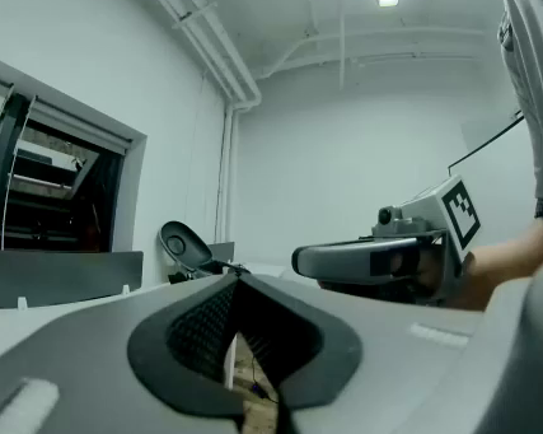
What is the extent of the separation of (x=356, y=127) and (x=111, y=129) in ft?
8.11

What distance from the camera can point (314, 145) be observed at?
7.226ft

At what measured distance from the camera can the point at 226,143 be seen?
7.139 ft

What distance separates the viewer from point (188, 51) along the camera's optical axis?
133.7 centimetres

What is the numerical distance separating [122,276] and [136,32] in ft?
5.48

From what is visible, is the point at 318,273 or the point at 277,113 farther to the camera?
the point at 277,113

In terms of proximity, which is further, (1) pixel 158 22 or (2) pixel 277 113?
(2) pixel 277 113

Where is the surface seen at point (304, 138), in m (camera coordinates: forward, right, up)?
(2.232, 0.430, 0.960)

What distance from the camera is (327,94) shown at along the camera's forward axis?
2.19 meters

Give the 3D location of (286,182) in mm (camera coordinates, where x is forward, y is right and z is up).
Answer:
(2260, 187, 405)

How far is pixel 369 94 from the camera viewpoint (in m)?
2.07

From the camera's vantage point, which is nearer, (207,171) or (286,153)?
(207,171)

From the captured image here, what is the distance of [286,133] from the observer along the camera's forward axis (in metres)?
2.29

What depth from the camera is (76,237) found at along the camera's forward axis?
976 millimetres

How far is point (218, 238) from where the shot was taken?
212.3cm

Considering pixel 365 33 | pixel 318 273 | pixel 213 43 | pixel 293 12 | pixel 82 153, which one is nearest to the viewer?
pixel 318 273

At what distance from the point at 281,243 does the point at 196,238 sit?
1.05 meters

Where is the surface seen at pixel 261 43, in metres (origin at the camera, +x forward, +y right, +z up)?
(1.941, -0.055, 2.318)

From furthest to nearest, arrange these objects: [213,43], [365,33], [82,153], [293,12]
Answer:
1. [365,33]
2. [293,12]
3. [213,43]
4. [82,153]

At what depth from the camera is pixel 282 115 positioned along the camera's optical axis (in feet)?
7.57

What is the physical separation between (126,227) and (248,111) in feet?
7.20

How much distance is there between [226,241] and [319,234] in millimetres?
1052

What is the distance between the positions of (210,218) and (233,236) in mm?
440
